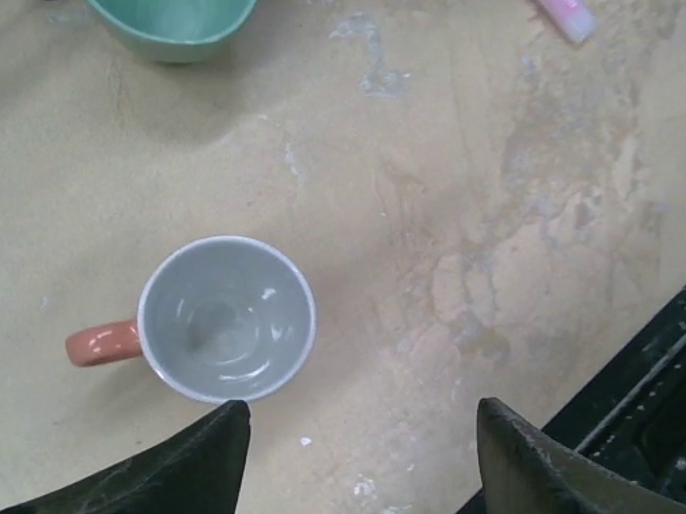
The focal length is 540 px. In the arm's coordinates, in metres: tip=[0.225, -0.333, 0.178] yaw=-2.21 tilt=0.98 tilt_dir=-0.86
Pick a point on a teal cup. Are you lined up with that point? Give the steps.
Teal cup: at (169, 24)
Going straight down, the gripper lands at: (283, 394)
Gap right in the picture ≈ -0.069 m
Gap up in the picture ≈ 0.204 m
Picture right, in the arm's axes = (cos(yaw), sin(yaw)) = (cos(-2.21), sin(-2.21)) = (-0.597, -0.803)
Picture up, in the arm's axes = (-sin(yaw), cos(yaw)) = (0.803, -0.597)
Move = gap right × picture right + gap up × picture up = -0.069 × (-0.597, -0.803) + 0.204 × (0.803, -0.597) = (0.205, -0.066) m
Target = tip + move = (0.225, -0.333) + (0.205, -0.066) = (0.430, -0.399) m
Length of the move = √(0.205² + (-0.066)²) = 0.215 m
Lined up (within 0.02 m)? 0.215 ≥ 0.02, so no
